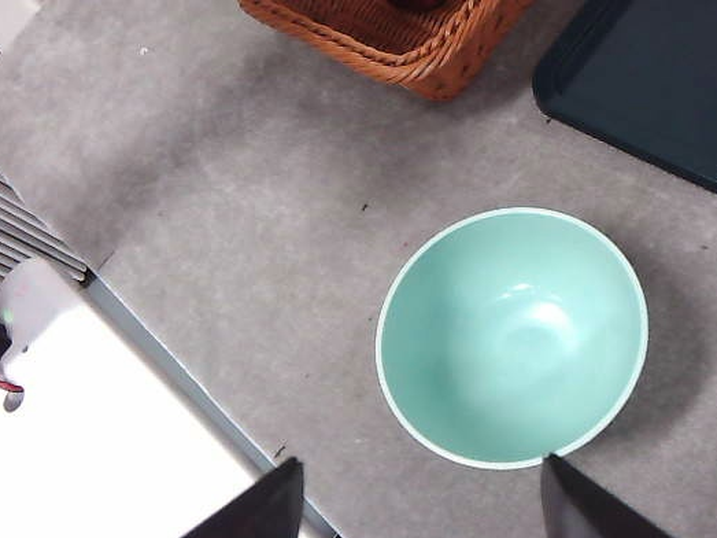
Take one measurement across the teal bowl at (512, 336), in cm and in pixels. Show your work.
Real span ≈ 10.7 cm
Edges: (380, 386), (641, 289)
Span in the image = √((641 − 380)² + (386 − 289)²) = 278 px
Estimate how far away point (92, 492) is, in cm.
38.7
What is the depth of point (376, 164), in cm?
39.5
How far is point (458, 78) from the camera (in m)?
0.375
